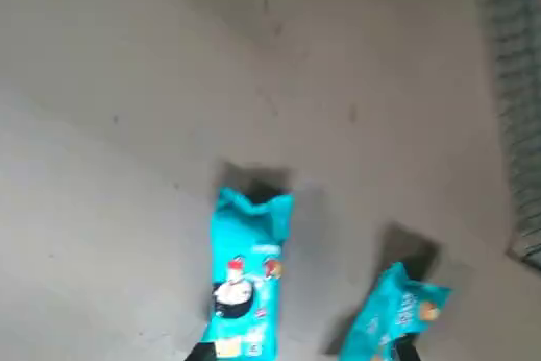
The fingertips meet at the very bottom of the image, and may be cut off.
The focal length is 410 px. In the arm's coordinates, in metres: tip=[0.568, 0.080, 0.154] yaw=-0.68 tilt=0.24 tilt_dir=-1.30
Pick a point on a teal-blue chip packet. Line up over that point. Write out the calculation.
Teal-blue chip packet: at (248, 232)
Spot straight below the gripper: (282, 252)
Error right in the picture ≈ -0.021 m
Error up in the picture ≈ 0.015 m
Picture right, in the arm's axes = (cos(yaw), sin(yaw)) = (cos(-0.68), sin(-0.68)) = (0.778, -0.629)
Picture up, in the arm's axes = (-sin(yaw), cos(yaw)) = (0.629, 0.778)
Move = error right × picture right + error up × picture up = -0.021 × (0.778, -0.629) + 0.015 × (0.629, 0.778) = (-0.007, 0.025) m
Goal = tip + move = (0.568, 0.080) + (-0.007, 0.025) = (0.561, 0.105) m
Length of the move = √((-0.007)² + 0.025²) = 0.026 m
Already lined up (within 0.02 m)? 0.026 ≥ 0.02, so no
